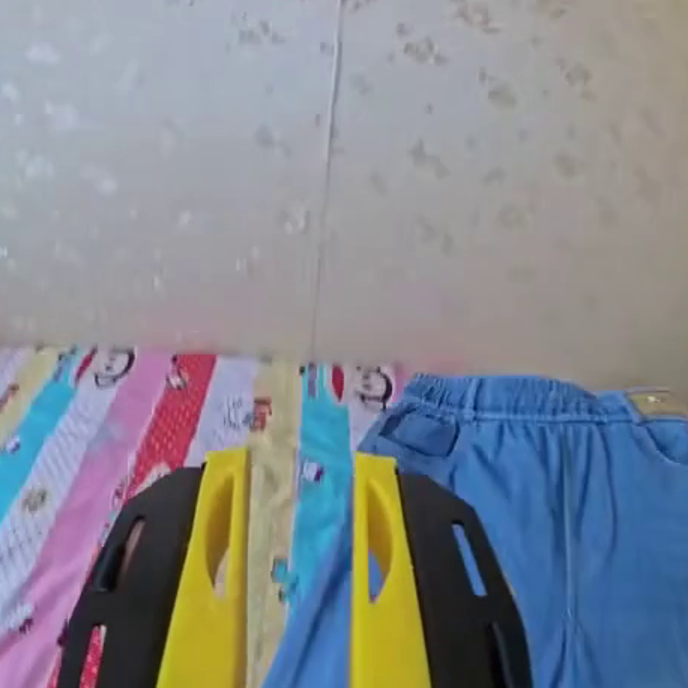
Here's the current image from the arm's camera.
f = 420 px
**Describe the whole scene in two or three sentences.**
A pair of blue denim pants with an elastic waistband lies on a colorful striped fabric printed with small cartoon figures. Behind it is a pale wall with a faint pattern and a visible vertical seam. A yellow and black gripper reaches in from the bottom of the view.

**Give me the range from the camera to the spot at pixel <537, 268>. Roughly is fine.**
102cm.

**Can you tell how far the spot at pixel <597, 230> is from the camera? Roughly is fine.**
97cm.

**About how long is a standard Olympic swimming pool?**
50 meters

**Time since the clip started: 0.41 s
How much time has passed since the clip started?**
It has been 0.41 seconds since the clip started.

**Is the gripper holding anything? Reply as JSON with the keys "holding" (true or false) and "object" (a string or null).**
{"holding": false, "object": null}

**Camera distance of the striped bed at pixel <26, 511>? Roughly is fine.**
60cm.

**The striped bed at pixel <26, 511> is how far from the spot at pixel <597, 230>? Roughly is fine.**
141cm.

